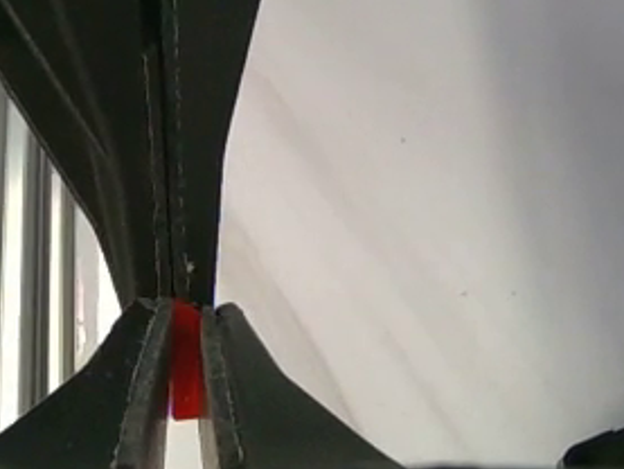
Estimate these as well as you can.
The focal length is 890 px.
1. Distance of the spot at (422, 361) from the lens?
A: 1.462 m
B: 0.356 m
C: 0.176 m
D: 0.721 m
B
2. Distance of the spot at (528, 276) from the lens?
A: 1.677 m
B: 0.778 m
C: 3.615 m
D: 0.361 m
D
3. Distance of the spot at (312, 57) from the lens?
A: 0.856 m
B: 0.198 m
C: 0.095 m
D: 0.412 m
D
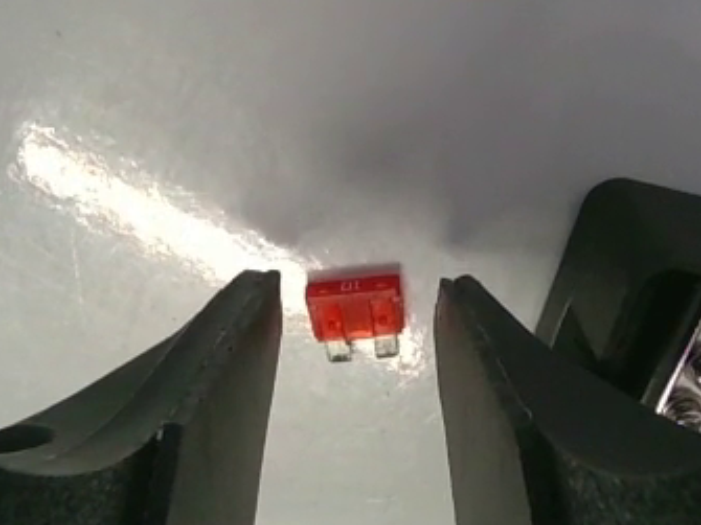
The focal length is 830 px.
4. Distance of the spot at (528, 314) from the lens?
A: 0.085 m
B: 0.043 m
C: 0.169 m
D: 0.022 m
C
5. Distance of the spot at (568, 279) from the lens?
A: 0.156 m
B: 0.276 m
A
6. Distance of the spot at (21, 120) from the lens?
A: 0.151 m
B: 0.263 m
A
